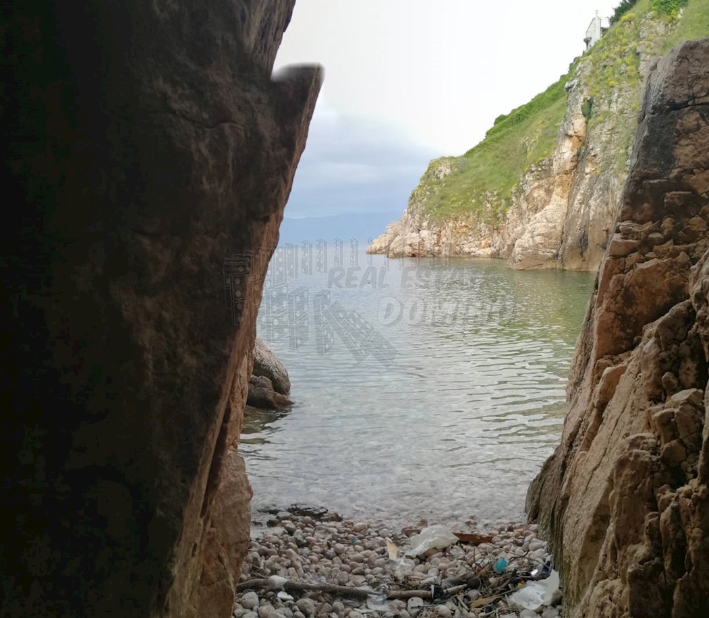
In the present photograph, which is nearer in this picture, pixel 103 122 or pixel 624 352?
pixel 103 122

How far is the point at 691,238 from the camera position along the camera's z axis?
4.60 metres

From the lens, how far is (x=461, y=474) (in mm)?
8979

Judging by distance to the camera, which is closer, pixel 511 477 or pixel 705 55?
pixel 705 55

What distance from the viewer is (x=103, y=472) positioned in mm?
2469

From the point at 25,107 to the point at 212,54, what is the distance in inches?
27.8

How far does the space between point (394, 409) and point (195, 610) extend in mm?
8856

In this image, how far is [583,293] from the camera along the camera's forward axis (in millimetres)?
28562

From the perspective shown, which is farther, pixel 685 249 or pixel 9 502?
pixel 685 249

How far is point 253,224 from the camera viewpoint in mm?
2680

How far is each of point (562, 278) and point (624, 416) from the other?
3512cm

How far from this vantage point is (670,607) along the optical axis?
2.72 meters

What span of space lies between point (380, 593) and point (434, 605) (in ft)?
1.56

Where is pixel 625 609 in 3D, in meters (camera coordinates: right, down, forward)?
(1.20, 1.33, 2.91)

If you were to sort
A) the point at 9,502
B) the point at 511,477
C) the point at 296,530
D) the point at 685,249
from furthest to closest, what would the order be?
the point at 511,477
the point at 296,530
the point at 685,249
the point at 9,502

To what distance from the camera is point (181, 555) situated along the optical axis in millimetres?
2575

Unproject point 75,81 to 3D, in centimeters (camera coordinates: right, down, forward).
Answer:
(-103, -84, 247)

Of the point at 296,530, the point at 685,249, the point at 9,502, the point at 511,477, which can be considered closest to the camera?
the point at 9,502

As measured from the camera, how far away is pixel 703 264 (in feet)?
10.7

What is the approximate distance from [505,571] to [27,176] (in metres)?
4.49

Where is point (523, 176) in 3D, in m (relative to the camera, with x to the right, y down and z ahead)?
(15.07, -11.81, 58.78)

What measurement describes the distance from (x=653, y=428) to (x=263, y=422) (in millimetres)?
9249

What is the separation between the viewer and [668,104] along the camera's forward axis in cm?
475
